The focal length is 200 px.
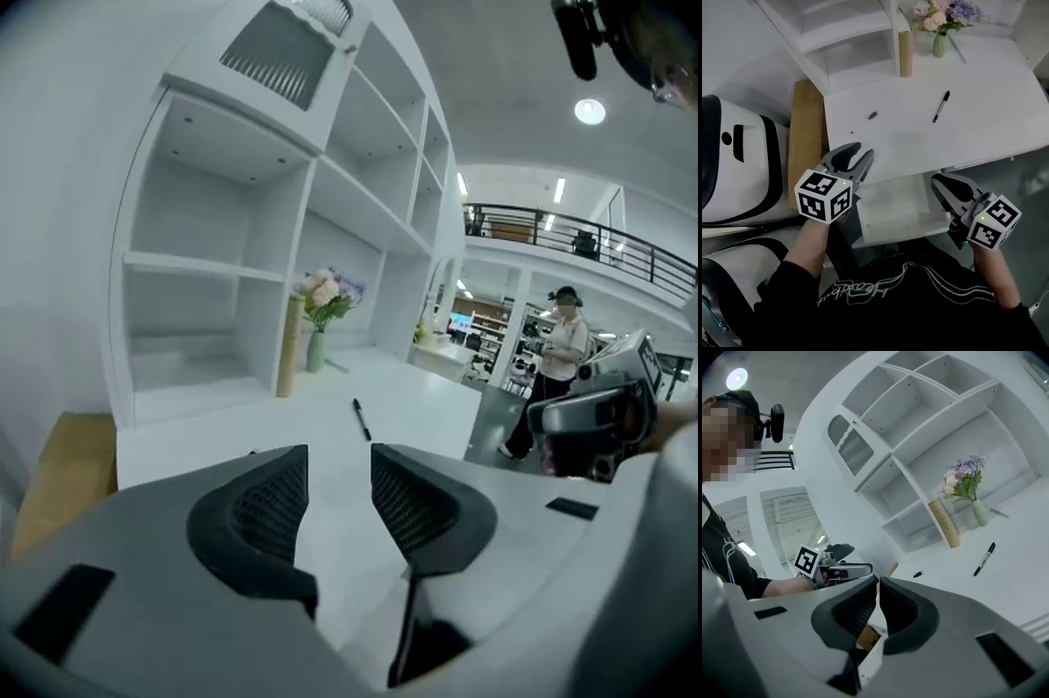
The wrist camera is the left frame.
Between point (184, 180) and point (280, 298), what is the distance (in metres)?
0.393

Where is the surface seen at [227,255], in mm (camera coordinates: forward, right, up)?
(474, -322, 251)

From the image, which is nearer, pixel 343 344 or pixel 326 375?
pixel 326 375

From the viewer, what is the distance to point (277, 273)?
1.253 feet

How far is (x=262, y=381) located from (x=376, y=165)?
0.899 m

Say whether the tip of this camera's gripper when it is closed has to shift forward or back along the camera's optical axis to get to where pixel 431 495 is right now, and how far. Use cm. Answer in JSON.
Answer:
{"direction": "back", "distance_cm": 5.2}

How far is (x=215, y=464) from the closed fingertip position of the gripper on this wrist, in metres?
0.252

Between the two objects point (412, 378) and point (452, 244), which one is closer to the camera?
point (412, 378)

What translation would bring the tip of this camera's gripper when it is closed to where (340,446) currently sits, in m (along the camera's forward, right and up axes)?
(0.229, -0.019, -0.118)

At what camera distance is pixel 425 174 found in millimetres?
698

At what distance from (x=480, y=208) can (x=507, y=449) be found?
5144 millimetres

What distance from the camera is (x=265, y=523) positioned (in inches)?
2.43

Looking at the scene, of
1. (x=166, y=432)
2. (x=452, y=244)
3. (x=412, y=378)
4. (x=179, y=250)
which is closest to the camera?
(x=166, y=432)

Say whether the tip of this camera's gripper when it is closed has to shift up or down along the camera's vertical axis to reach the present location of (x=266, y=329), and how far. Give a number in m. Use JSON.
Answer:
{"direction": "up", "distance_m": 0.095}

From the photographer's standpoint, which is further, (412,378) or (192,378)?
(412,378)

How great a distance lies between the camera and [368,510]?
0.227 meters

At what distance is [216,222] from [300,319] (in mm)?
350

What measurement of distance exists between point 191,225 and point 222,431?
1.562 feet

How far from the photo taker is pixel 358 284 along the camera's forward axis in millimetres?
598

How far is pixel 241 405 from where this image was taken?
37.8cm

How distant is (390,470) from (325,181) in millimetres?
576

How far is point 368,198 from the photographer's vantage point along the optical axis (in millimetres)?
472

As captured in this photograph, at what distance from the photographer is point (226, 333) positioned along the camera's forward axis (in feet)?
1.775

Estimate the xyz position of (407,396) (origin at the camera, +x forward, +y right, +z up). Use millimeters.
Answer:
(610, 177, -144)

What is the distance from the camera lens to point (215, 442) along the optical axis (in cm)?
27.0

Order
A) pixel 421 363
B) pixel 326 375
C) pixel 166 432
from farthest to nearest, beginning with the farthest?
pixel 421 363 → pixel 326 375 → pixel 166 432

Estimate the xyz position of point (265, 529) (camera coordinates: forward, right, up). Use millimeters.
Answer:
(61, -32, -71)
